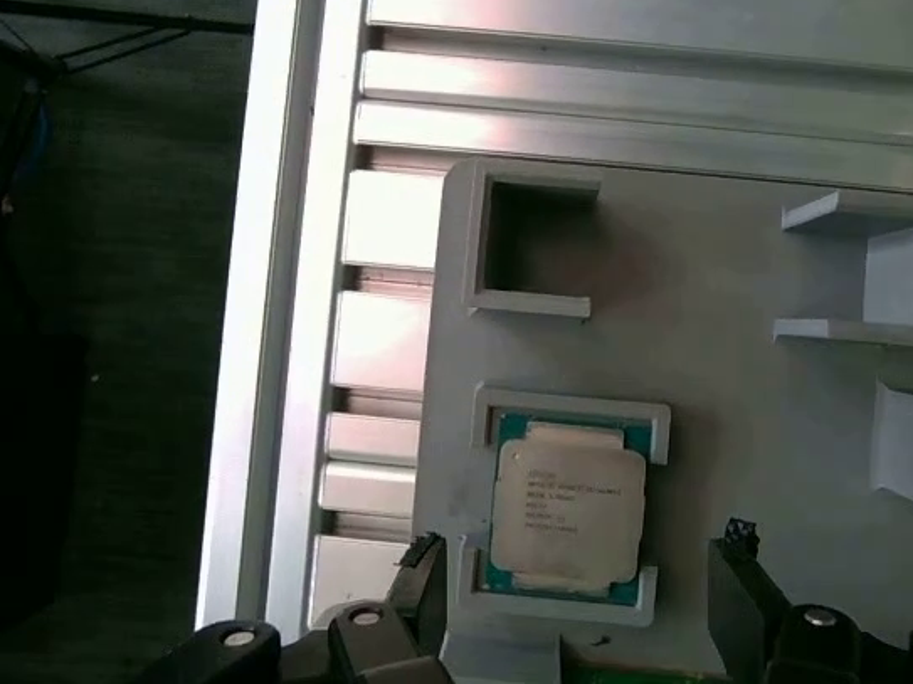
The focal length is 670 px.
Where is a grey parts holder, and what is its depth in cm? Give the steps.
Location: (902, 268)
Edges: (863, 341), (873, 203)
Size in pixels = √((873 - 863)² + (341 - 203)²) = 138 px
Physical size ≈ 3.6 cm
Distance = focal length · physical size / size in pixels = 670 · 3.6 / 138 = 17.5 cm
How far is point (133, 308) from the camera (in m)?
1.067
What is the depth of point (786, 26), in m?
0.216
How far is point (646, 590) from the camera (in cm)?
19.4
